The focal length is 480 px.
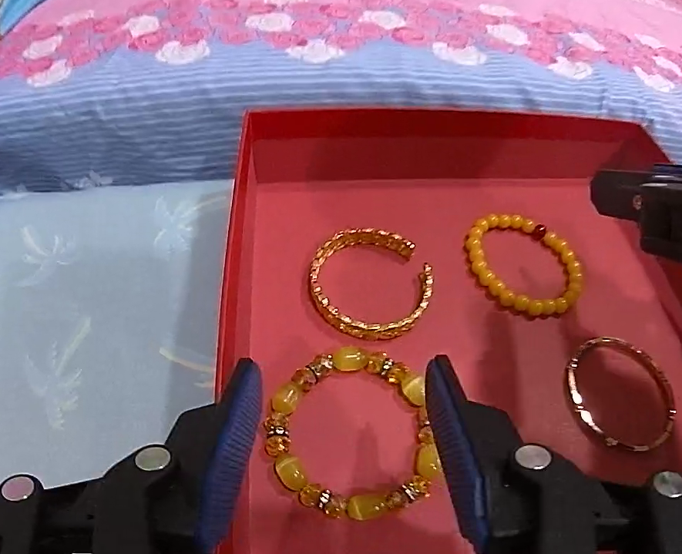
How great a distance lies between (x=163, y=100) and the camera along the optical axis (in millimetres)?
270

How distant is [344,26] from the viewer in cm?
32.4

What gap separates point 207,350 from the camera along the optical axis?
199 mm

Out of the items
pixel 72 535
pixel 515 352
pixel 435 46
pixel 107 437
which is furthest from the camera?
pixel 435 46

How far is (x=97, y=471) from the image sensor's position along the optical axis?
16.1 centimetres

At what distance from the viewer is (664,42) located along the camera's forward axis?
0.402m

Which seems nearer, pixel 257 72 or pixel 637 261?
pixel 637 261

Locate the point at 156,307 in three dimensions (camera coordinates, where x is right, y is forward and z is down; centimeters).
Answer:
(-8.7, 21.1, 1.5)

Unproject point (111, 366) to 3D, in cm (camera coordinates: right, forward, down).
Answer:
(-10.1, 19.0, 4.1)

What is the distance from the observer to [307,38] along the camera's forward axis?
308 millimetres

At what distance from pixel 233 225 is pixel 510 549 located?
148 mm

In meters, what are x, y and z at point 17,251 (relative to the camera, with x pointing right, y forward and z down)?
(-0.187, 0.228, -0.011)

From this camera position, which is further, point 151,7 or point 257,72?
point 151,7

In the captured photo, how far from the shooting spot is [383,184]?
0.264 m

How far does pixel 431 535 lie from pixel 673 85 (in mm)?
415

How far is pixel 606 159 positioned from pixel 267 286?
225 mm

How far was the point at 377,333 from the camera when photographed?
202mm

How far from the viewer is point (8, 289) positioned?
21.1 cm

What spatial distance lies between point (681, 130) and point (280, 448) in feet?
1.238

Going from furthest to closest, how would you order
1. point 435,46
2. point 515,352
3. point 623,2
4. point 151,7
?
point 623,2 > point 151,7 > point 435,46 > point 515,352

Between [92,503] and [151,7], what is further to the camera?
[151,7]

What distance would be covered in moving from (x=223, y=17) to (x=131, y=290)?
238 millimetres

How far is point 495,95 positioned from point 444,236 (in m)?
0.119
